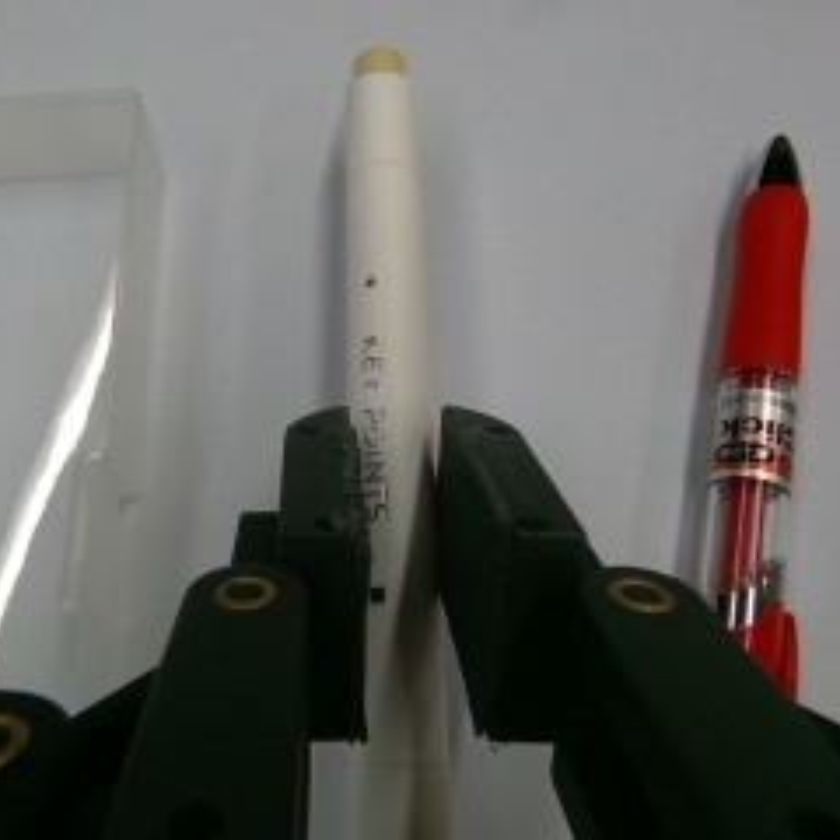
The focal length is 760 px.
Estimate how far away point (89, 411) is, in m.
0.14
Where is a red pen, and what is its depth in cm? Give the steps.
Pixel: (754, 442)
Edges: (719, 414), (796, 416)
Apparent size = √((796 - 719)² + (416 - 414)²) = 77 px
Actual size ≈ 1.1 cm
Distance = focal length · actual size / apparent size = 760 · 1.1 / 77 = 10.9 cm
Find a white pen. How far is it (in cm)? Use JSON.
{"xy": [397, 771], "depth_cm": 8.3}
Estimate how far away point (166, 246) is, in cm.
15.1
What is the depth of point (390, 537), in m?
0.09
